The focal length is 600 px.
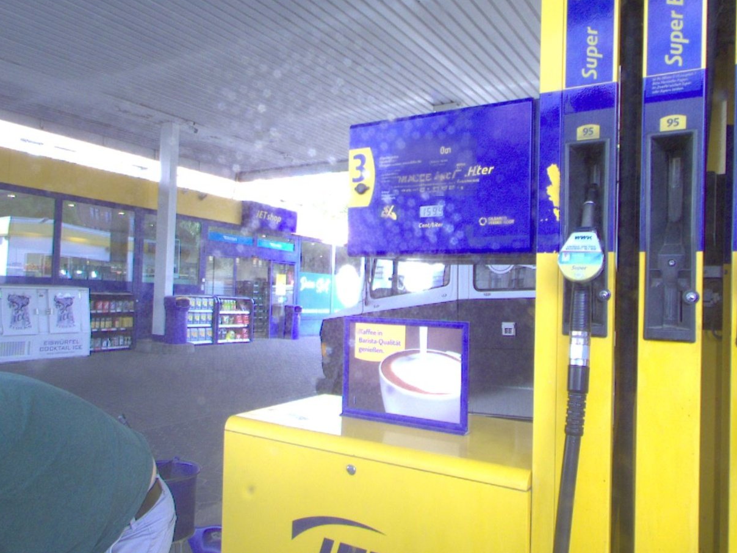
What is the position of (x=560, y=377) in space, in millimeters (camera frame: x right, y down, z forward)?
(1651, 819, 5139)

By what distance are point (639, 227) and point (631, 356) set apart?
153 inches

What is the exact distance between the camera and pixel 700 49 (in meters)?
1.11

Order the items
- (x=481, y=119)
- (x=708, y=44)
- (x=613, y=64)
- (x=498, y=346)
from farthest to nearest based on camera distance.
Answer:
(x=498, y=346)
(x=481, y=119)
(x=613, y=64)
(x=708, y=44)

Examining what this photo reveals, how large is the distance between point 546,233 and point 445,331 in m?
4.54

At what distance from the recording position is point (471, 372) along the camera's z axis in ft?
18.4

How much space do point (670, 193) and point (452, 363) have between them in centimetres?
451

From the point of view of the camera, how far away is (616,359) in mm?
4899

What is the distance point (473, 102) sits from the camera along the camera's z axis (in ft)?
4.41

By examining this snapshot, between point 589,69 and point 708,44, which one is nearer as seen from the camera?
point 589,69

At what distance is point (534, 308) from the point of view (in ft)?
4.86

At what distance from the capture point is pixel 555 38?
1199mm

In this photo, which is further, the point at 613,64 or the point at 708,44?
the point at 613,64

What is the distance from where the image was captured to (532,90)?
4.09 feet

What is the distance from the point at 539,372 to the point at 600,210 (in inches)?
171

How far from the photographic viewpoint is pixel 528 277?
4.00ft

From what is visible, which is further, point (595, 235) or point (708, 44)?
point (708, 44)

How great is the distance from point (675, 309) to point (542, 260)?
360 mm

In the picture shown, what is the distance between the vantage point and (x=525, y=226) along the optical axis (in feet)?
4.06

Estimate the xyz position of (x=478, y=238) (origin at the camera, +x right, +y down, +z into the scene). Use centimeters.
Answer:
(24, -8, 127)

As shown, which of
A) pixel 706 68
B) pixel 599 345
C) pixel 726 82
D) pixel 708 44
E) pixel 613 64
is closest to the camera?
pixel 726 82

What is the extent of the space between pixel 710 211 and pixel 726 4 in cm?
41

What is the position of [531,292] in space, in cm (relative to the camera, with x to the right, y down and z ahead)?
(38, 4, 140)
